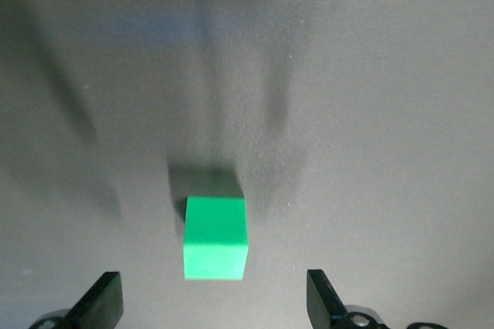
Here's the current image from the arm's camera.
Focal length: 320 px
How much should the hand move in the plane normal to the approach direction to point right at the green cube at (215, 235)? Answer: left: 0.1 cm, up: 2.6 cm
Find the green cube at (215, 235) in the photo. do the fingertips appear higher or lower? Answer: lower
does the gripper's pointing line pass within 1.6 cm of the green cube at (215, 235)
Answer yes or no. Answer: no
